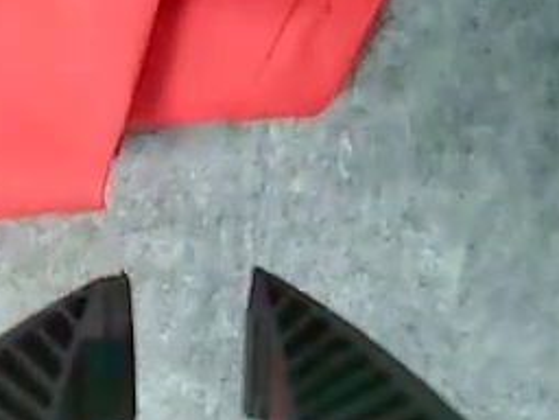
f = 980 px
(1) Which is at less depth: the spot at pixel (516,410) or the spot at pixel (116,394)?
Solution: the spot at pixel (116,394)
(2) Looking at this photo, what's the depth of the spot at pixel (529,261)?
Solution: 21.9 cm
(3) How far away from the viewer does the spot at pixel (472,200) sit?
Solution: 21.9 cm
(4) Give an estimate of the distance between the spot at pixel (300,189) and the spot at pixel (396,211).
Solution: 2.2 cm
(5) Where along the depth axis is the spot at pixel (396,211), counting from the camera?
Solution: 22.2 cm
